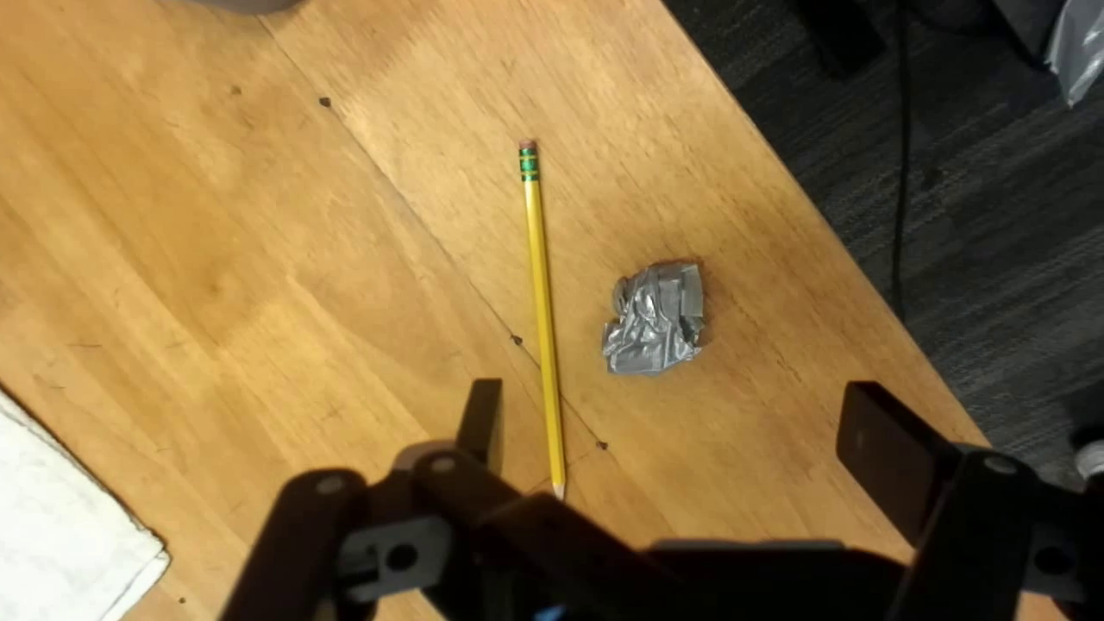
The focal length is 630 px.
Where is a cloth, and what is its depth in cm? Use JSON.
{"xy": [82, 557], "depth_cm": 42.3}
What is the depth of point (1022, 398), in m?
1.133
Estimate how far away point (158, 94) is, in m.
0.315
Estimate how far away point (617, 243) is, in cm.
28.9
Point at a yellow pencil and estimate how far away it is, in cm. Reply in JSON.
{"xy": [527, 149], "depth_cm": 28.0}
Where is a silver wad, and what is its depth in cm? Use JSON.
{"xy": [649, 341], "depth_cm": 27.8}
